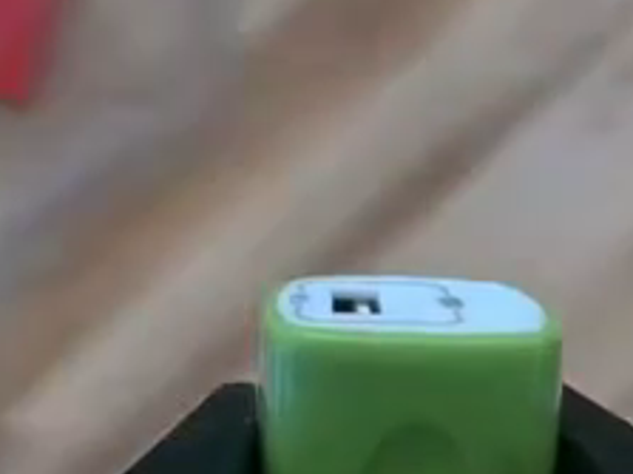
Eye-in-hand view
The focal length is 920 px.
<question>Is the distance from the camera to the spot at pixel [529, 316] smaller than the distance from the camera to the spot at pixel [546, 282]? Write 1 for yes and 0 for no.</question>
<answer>1</answer>
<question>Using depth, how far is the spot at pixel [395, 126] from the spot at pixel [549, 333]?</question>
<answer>About 23.8 centimetres, straight-line.</answer>
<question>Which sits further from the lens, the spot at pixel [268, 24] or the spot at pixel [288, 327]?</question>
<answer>The spot at pixel [268, 24], I'd say.</answer>
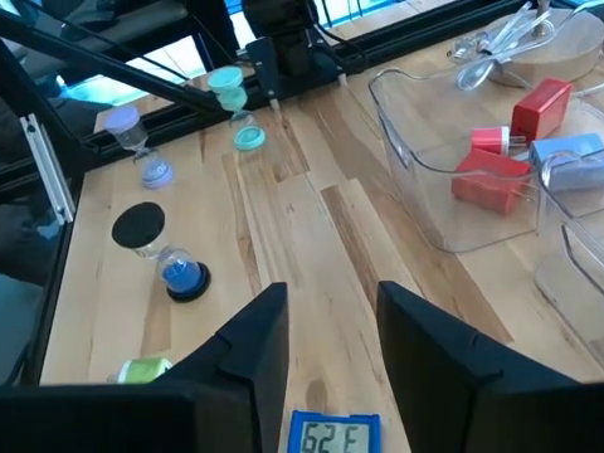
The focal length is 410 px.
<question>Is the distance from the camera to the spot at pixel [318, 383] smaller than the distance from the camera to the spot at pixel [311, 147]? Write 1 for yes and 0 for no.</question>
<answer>1</answer>
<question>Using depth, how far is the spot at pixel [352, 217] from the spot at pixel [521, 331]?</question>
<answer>About 18.6 centimetres, straight-line.</answer>
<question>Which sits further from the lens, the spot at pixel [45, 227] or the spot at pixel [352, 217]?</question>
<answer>The spot at pixel [45, 227], I'd say.</answer>
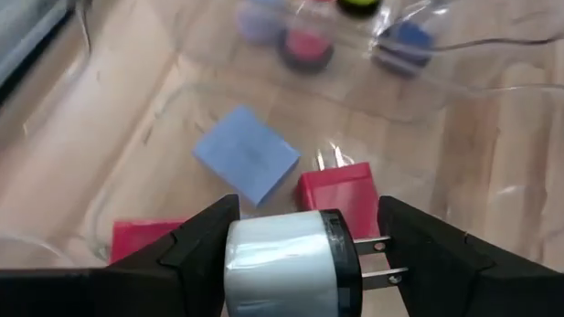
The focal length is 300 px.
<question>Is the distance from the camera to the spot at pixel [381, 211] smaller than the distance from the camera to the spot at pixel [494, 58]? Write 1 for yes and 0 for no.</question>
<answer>1</answer>
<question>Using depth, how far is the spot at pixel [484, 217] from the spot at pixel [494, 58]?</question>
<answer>About 14.6 centimetres, straight-line.</answer>
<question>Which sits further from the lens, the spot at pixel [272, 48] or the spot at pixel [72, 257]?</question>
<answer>The spot at pixel [272, 48], I'd say.</answer>
